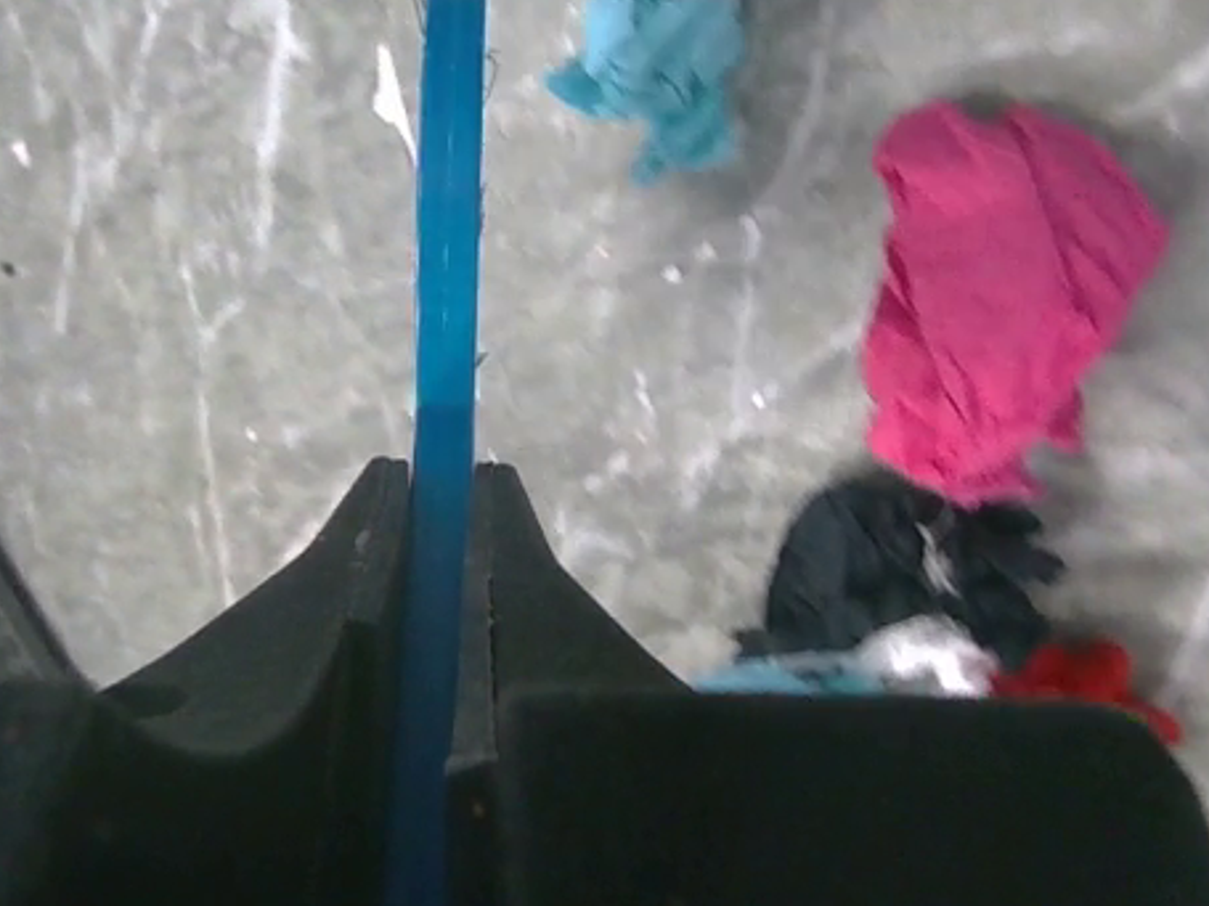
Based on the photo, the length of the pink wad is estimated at 2.8 inches.
